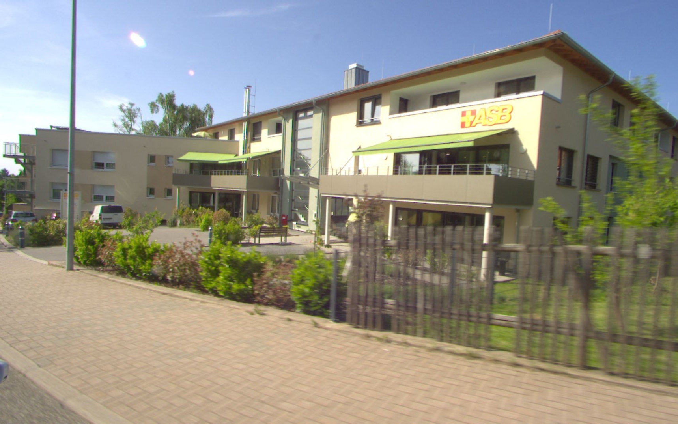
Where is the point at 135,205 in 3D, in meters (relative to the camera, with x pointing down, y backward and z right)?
(-0.54, -36.48, -18.79)

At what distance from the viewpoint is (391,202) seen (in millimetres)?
17134

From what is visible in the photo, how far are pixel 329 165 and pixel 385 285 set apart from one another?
14.9 m

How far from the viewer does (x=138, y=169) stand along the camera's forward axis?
36372 mm

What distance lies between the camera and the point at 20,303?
260 inches

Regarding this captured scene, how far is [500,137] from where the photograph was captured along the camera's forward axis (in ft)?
52.7

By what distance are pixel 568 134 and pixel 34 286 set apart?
18.7m

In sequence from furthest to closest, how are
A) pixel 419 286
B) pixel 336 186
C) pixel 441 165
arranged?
1. pixel 441 165
2. pixel 336 186
3. pixel 419 286

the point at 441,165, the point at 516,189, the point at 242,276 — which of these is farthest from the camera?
the point at 441,165

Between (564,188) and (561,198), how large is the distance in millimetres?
495

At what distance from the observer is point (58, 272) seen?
9.52 meters

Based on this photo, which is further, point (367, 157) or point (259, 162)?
point (259, 162)

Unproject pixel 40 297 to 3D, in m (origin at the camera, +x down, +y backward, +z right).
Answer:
(1.45, -7.04, -5.29)

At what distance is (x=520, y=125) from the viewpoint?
15412 millimetres

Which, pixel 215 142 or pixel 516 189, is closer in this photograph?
pixel 516 189

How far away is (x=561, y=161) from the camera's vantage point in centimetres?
1683

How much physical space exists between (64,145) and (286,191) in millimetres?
22650

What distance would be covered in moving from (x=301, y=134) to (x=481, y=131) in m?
16.4

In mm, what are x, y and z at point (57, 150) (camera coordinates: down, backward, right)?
(-5458, -36331, -25756)

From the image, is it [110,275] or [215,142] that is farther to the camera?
[215,142]

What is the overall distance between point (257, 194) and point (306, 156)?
21.1ft

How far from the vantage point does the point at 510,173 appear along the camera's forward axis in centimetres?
1364

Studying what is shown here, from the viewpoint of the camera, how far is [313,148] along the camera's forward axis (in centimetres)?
2640
